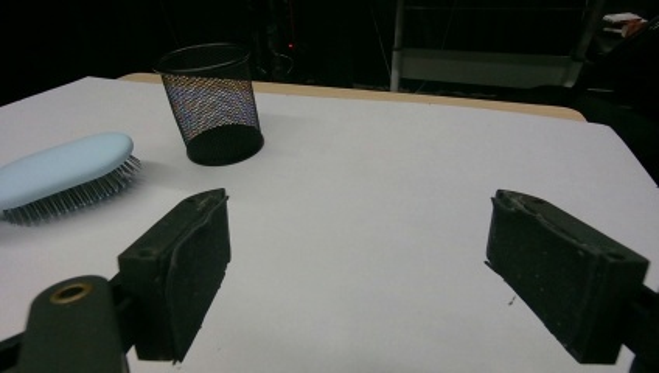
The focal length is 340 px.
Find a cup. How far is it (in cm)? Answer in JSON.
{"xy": [202, 70], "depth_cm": 28.3}
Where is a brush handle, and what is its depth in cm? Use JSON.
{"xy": [72, 163], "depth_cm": 29.1}
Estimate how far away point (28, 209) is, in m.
0.288
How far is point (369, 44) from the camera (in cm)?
176.7
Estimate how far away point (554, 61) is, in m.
1.451
